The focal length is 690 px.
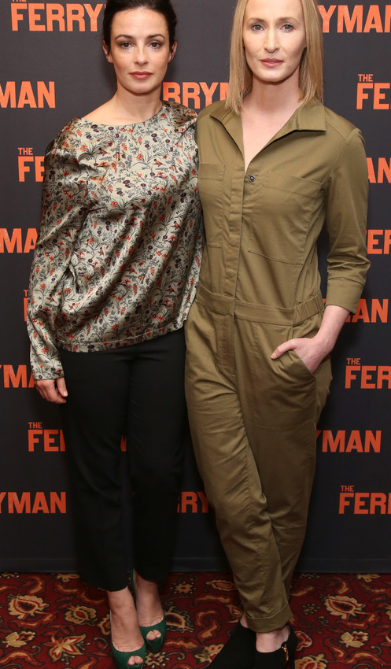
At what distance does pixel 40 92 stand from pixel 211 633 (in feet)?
6.00

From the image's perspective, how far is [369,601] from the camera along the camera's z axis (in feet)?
7.79

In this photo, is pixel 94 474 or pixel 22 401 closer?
pixel 94 474

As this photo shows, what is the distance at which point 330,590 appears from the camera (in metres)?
2.44

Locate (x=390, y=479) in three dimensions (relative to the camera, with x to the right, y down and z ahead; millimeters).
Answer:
(714, 531, 2506)

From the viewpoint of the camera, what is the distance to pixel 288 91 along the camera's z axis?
5.95 feet

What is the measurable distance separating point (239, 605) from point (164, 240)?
4.32 feet

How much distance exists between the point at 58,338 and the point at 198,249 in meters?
0.48

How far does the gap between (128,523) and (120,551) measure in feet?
1.60

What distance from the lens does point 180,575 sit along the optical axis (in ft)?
8.35

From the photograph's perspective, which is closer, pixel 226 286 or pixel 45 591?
pixel 226 286

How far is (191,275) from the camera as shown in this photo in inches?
78.3

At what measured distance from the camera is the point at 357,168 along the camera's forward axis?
5.92ft

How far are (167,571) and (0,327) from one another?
998 millimetres

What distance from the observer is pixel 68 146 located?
1.79m

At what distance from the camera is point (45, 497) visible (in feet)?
8.27

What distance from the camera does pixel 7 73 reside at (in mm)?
2206

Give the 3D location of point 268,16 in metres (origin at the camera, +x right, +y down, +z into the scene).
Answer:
(0.18, -0.79, 1.71)

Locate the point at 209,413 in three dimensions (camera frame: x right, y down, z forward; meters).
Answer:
(0.04, 0.22, 1.92)

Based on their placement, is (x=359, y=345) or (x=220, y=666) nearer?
(x=220, y=666)

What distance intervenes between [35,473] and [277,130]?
1.48 metres
